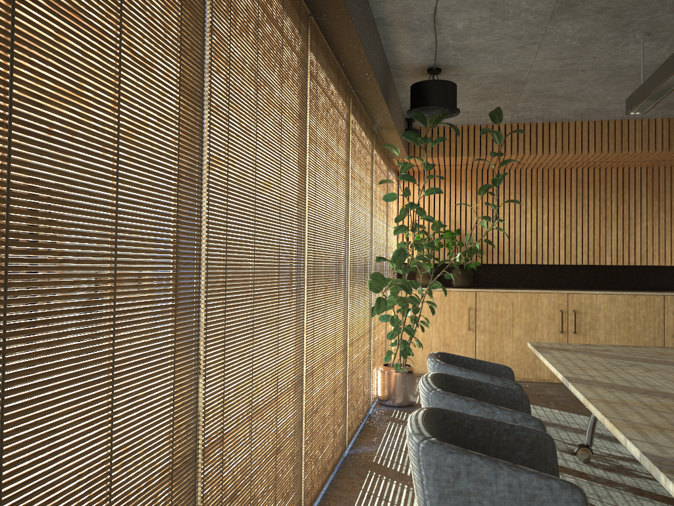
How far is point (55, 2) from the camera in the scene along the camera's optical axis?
50.7 inches

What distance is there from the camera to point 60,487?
1310 mm

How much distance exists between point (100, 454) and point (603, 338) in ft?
25.5

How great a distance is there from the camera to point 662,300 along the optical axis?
25.7ft

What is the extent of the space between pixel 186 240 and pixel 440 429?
1.42m

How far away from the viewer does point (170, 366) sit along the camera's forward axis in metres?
1.83

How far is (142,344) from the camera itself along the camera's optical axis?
65.0 inches

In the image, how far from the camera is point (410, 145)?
315 inches

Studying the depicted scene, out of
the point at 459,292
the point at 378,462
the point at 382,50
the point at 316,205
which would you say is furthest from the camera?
the point at 459,292

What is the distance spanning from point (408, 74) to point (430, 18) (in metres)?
1.33

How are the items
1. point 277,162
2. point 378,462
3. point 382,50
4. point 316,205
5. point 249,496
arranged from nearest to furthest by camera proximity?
1. point 249,496
2. point 277,162
3. point 316,205
4. point 378,462
5. point 382,50

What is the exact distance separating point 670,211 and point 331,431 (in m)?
6.63

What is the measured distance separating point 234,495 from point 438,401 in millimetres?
1142

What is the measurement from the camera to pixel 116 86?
1516mm

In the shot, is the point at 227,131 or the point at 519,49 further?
the point at 519,49

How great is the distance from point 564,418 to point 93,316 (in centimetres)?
577

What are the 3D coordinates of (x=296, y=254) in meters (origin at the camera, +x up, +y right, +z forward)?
(-0.01, -0.23, 3.27)

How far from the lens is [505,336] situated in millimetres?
8201

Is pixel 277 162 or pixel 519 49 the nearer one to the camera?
pixel 277 162

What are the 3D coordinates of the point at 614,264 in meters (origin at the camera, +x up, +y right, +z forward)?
(-0.17, 4.05, 8.52)

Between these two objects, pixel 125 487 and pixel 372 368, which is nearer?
pixel 125 487

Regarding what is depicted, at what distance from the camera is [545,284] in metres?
8.88

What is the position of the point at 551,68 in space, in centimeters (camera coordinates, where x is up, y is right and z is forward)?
(178, 206, 562)
